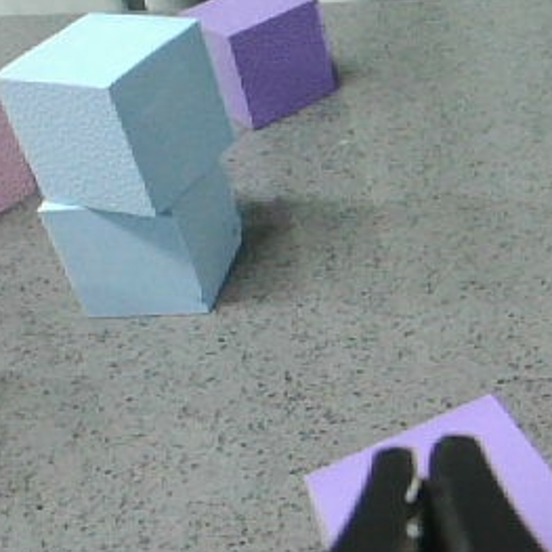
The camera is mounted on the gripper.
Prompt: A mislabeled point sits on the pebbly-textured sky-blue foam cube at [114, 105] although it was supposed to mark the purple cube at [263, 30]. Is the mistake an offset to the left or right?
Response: Left.

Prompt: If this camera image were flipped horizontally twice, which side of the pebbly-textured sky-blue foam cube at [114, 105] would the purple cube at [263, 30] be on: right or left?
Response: Right.

